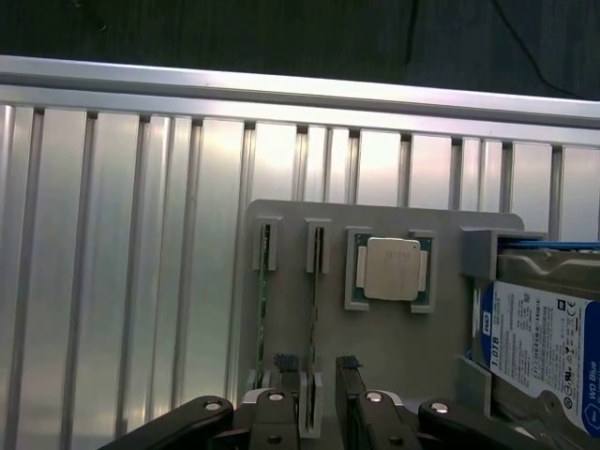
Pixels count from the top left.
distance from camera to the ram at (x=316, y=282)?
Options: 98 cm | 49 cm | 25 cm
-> 25 cm
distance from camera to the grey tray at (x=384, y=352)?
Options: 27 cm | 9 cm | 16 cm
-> 27 cm
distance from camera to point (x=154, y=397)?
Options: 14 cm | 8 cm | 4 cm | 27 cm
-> 27 cm
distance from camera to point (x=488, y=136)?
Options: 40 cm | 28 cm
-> 28 cm
